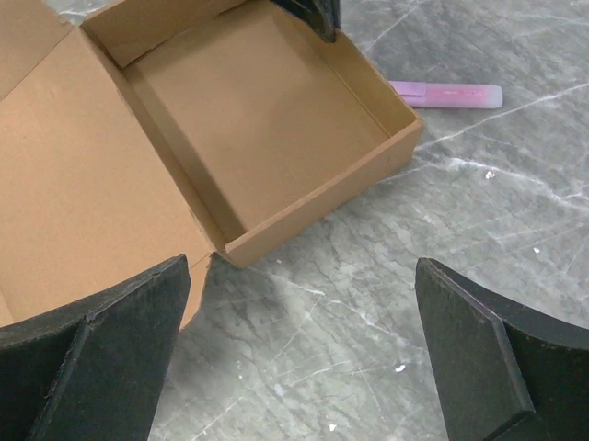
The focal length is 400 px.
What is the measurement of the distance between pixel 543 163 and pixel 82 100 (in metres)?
0.409

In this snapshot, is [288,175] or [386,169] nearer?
[386,169]

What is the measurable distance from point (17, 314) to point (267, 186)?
0.766 feet

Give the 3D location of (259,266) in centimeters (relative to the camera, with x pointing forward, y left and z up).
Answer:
(34.1, 2.9, -3.9)

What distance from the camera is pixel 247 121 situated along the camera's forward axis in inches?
15.28

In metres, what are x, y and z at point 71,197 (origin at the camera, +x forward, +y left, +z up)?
(0.336, 0.182, 0.018)

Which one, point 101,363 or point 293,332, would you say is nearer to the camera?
point 101,363

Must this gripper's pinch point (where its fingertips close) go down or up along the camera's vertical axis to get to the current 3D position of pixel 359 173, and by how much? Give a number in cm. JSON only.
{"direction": "up", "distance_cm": 5.5}

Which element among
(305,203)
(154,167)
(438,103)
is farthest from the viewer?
(438,103)

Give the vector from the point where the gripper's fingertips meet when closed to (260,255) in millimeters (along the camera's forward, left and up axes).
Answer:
(186, 30, -12)

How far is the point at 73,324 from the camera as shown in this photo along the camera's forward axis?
87mm

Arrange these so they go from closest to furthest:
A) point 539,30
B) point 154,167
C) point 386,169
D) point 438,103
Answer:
point 154,167 → point 386,169 → point 438,103 → point 539,30

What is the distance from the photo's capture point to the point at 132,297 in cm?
10.8

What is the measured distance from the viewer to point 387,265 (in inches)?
13.10

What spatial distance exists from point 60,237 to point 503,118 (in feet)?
1.337

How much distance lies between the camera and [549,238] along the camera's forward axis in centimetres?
32.8

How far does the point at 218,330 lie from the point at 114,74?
245mm

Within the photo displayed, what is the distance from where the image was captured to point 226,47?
41.9 cm

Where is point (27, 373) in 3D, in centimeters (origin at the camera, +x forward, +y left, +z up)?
(7.0, 4.5, -2.6)

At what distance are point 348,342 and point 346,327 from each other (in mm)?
11

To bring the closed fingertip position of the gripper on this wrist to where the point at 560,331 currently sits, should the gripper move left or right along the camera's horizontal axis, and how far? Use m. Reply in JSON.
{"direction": "right", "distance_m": 0.049}

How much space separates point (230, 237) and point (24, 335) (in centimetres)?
27.0

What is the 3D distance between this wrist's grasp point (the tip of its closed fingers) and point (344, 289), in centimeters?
18.8

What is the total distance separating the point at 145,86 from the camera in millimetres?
411

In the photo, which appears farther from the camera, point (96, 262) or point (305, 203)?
point (96, 262)

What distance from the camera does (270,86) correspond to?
399 mm

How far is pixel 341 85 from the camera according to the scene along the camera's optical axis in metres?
0.392
